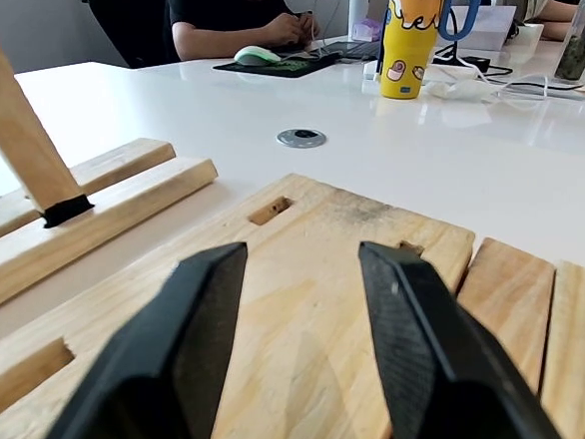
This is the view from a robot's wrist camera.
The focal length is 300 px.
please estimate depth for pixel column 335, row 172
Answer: Depth: 29.2 cm.
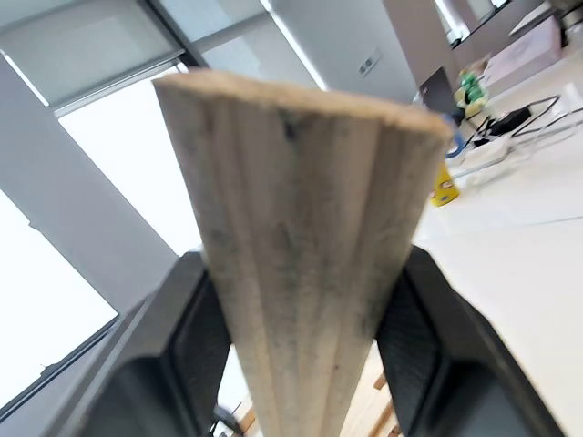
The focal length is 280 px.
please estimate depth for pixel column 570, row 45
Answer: Depth: 99.1 cm.
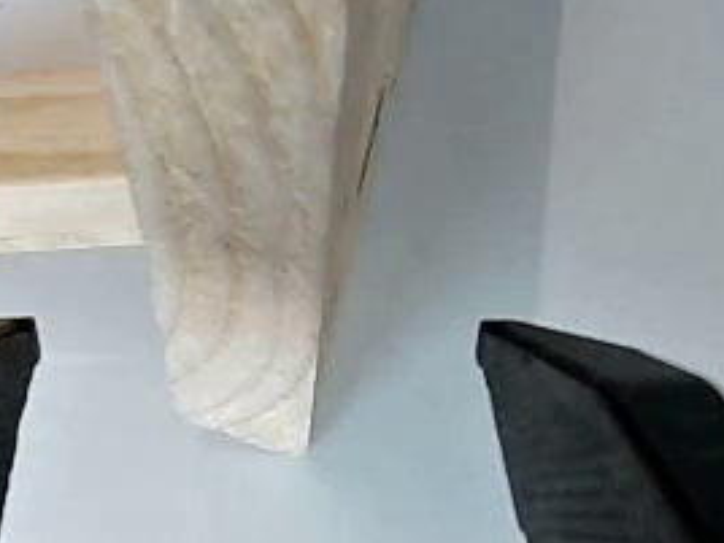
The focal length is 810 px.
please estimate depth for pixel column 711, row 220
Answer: Depth: 17.4 cm.
